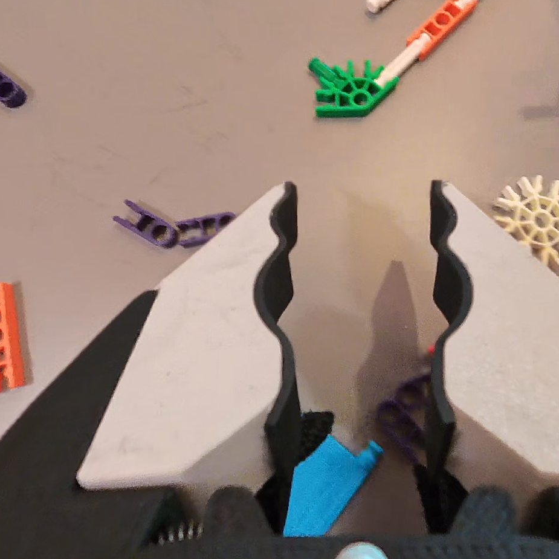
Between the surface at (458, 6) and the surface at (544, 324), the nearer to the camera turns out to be the surface at (544, 324).
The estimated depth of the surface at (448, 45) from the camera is 197 mm.
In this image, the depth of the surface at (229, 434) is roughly 71 mm.
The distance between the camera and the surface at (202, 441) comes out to 71 mm.
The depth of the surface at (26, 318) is 200 mm.
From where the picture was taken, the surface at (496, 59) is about 194 mm away.
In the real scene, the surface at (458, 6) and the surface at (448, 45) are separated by 17 mm, point to point.
